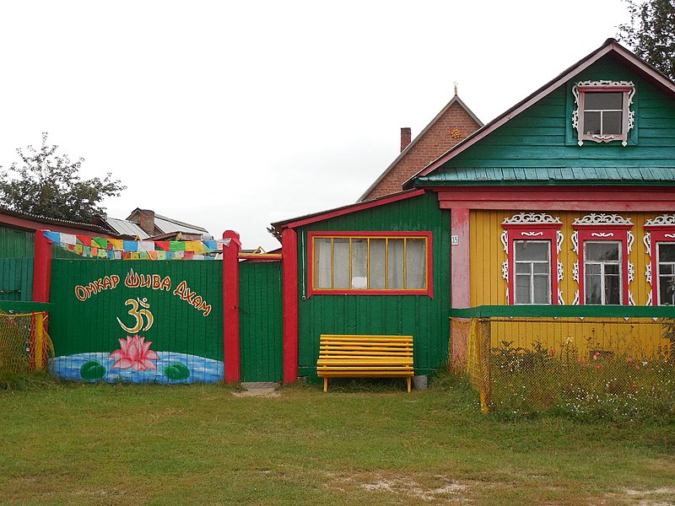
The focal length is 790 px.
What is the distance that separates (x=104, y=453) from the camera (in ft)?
28.1

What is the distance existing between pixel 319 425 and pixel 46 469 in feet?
12.1

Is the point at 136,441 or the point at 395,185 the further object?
the point at 395,185

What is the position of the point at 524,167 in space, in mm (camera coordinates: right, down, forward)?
(3592, -1646, 15266)

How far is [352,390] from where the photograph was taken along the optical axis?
14.0 m

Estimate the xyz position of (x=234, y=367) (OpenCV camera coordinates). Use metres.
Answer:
(-1.86, 2.05, 14.27)

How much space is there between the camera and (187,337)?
14453 mm

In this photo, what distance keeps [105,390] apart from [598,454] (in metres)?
8.18

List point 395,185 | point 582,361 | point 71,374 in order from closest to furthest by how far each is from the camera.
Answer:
point 582,361 < point 71,374 < point 395,185

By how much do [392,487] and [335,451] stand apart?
1576mm

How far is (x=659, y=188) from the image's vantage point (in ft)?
48.8

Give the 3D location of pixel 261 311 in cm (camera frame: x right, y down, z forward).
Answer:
(-140, 108, 1468)

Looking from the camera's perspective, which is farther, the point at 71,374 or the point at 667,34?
the point at 667,34

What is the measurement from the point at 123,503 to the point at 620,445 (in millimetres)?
5652

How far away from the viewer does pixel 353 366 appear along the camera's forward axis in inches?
550

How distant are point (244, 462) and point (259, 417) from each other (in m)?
2.75

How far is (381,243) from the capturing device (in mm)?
15000

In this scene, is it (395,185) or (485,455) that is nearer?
(485,455)

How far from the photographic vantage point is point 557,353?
12641 millimetres

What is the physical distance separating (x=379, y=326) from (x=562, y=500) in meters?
8.05

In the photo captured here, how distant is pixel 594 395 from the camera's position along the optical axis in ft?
33.8

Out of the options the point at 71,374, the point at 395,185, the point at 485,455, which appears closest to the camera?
the point at 485,455

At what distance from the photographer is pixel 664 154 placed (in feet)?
50.1
